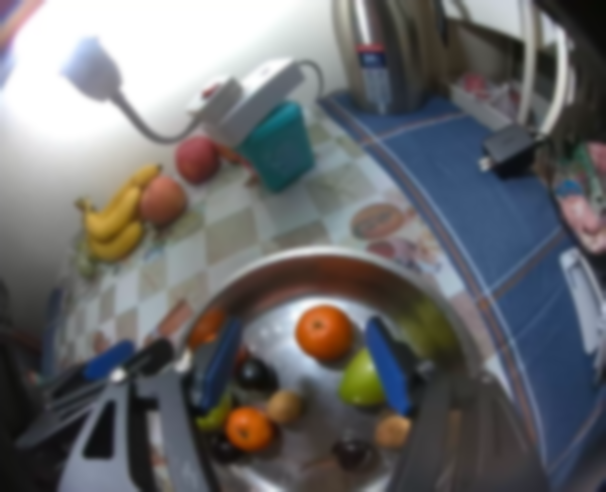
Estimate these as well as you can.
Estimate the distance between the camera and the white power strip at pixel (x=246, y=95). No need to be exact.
7 in

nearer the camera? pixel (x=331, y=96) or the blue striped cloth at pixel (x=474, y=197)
the blue striped cloth at pixel (x=474, y=197)

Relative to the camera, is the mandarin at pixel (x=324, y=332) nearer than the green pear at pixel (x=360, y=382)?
no

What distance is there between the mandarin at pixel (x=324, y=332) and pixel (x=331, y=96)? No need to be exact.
16 in

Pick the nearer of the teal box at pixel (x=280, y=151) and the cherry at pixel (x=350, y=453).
the cherry

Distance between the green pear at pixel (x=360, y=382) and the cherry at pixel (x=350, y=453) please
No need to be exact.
2 in

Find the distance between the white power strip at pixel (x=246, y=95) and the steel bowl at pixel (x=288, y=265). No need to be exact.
6 in

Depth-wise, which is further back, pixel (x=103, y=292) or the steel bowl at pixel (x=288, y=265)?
pixel (x=103, y=292)

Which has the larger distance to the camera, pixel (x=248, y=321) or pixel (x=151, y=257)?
pixel (x=151, y=257)

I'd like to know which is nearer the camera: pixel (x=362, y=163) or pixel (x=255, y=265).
pixel (x=255, y=265)

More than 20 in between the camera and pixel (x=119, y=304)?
no

